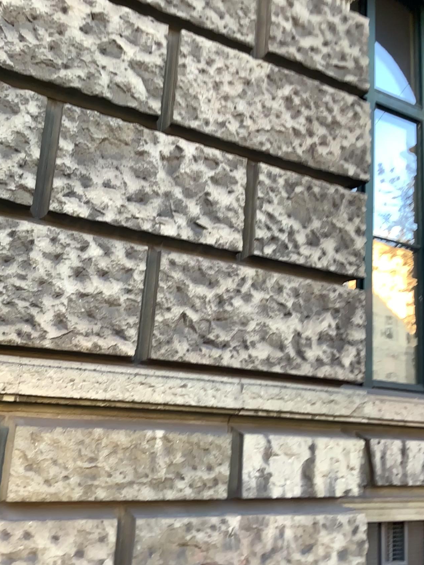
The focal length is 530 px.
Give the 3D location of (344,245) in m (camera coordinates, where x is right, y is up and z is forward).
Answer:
(0.65, 0.18, 2.61)

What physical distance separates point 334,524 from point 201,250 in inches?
51.8

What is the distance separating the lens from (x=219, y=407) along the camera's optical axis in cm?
214

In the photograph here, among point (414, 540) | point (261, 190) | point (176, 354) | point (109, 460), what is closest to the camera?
point (109, 460)

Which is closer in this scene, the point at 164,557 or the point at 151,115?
the point at 164,557

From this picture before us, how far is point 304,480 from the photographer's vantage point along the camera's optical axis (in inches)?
89.4

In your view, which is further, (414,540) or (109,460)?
(414,540)

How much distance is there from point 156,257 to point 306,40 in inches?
57.2

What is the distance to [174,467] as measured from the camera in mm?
2026

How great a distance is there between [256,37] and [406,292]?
2004mm

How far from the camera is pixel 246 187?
2.40 meters

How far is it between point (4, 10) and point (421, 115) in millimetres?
3049

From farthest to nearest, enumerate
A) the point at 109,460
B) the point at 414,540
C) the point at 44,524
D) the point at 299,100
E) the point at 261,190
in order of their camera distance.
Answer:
the point at 414,540 → the point at 299,100 → the point at 261,190 → the point at 109,460 → the point at 44,524

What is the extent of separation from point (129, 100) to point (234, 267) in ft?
2.71

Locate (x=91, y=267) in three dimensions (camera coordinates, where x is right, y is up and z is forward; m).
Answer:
(-0.45, 0.06, 2.01)

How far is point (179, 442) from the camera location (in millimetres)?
2052

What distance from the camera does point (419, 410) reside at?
116 inches

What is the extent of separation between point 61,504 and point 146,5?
80.4 inches

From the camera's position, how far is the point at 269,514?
7.13ft

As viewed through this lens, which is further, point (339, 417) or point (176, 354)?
point (339, 417)

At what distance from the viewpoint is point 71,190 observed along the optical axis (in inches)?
79.7

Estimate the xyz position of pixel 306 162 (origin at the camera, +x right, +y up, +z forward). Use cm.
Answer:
(46, 58, 258)

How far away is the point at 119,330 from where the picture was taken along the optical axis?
2.02 metres
